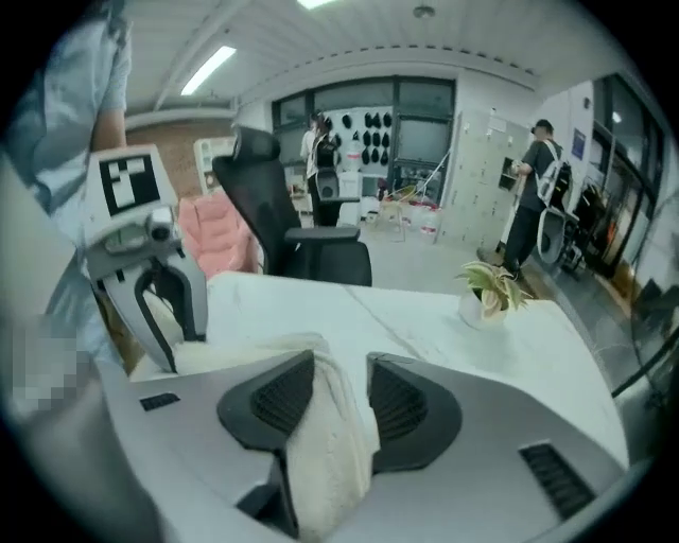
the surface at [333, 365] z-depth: 0.14 m.
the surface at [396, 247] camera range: 2.06 m.
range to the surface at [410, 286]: 1.48 m.
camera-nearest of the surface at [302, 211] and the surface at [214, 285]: The surface at [214, 285].
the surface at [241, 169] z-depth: 0.50 m.
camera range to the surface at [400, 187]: 2.48 m.
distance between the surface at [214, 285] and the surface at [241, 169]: 0.54 m.
